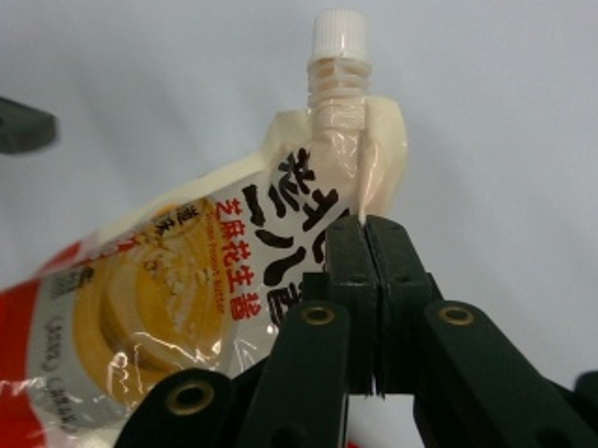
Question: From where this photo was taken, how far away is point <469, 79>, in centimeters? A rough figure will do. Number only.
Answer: 21

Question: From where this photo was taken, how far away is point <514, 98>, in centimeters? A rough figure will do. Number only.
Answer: 20

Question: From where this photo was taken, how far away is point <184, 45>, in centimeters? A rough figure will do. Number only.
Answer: 22

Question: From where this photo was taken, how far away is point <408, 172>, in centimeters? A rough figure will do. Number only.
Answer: 18

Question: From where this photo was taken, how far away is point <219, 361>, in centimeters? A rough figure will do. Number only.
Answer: 11

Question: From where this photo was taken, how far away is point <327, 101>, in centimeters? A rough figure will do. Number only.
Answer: 11

